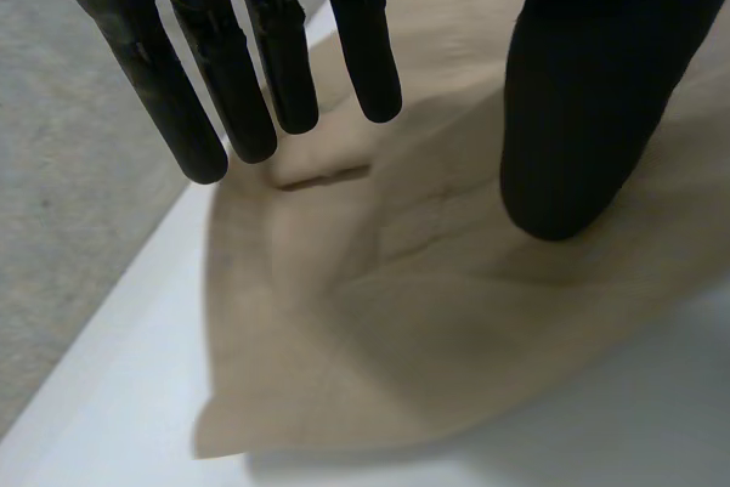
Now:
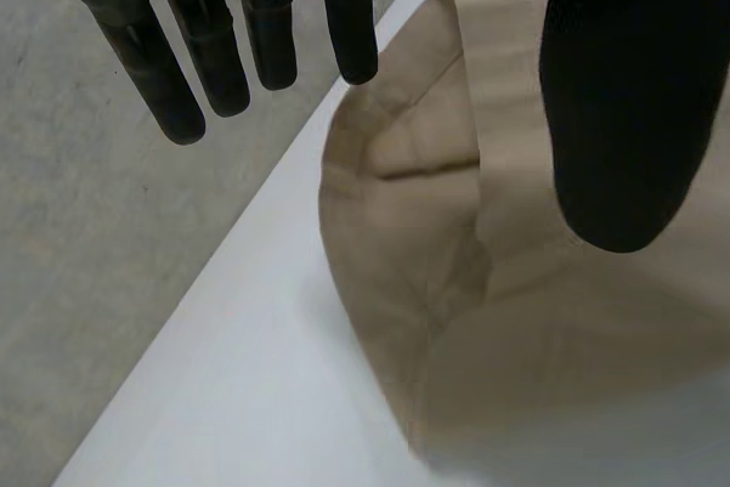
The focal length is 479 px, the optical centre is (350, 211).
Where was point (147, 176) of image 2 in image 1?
[47, 188]
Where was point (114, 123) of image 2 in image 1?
[7, 129]
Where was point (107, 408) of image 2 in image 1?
out of view
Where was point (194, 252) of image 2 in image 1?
[104, 269]
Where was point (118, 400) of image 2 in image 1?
[8, 437]
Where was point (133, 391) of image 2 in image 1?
[24, 428]
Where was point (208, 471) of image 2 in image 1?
out of view
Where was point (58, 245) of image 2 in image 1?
out of view
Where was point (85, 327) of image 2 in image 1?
out of view
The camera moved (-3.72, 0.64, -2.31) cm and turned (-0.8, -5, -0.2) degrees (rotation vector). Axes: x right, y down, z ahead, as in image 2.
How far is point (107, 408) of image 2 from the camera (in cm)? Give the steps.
Same point in image 1: out of view, so can't triangulate
Estimated depth ≈ 49.4 cm
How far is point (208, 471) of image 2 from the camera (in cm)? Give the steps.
Same point in image 1: out of view, so can't triangulate
Estimated depth ≈ 27.3 cm
